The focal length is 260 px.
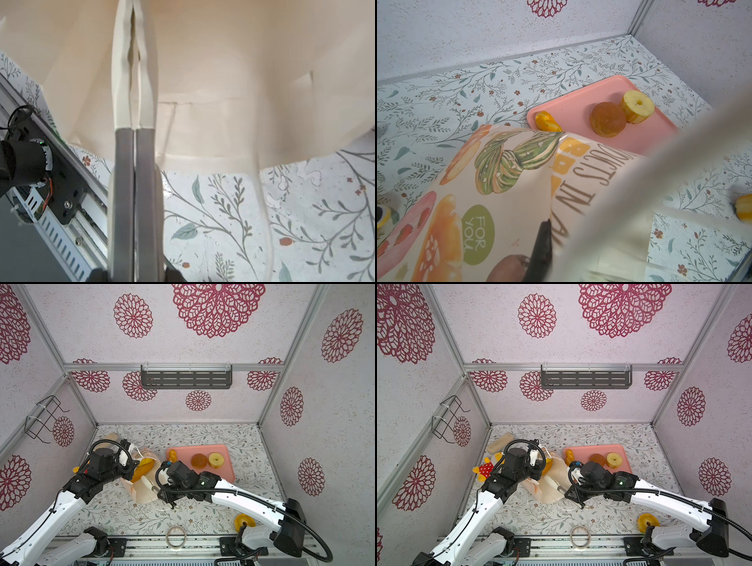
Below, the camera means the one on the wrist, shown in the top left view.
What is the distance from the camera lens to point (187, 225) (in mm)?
295

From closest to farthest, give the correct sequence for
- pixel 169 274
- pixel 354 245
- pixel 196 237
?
1. pixel 169 274
2. pixel 354 245
3. pixel 196 237

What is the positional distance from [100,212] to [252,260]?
190 mm

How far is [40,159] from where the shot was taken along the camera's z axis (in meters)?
0.347

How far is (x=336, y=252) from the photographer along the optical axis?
24.9cm

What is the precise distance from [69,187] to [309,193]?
0.949ft

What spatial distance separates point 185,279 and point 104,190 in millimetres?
140

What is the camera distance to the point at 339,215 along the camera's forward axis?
0.817ft

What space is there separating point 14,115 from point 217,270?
378 millimetres

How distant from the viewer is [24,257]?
1.274 feet

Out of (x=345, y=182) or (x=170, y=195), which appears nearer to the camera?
(x=345, y=182)

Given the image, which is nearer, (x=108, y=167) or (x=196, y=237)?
(x=196, y=237)

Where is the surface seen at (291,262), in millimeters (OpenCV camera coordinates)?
(90, 103, 260)

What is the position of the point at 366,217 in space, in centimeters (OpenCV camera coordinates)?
(14.0, 5.8, 24.3)

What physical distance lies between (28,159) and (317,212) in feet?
1.121

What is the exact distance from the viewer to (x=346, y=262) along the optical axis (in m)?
0.247

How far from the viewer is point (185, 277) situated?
0.962ft

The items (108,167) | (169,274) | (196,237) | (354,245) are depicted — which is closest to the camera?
(169,274)

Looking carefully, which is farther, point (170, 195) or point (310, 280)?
point (170, 195)

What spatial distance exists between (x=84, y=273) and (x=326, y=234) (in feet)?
0.949

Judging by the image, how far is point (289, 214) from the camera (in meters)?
0.262

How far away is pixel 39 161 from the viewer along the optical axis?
34.3 cm

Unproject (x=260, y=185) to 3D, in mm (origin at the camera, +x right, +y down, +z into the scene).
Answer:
(66, 40, 268)
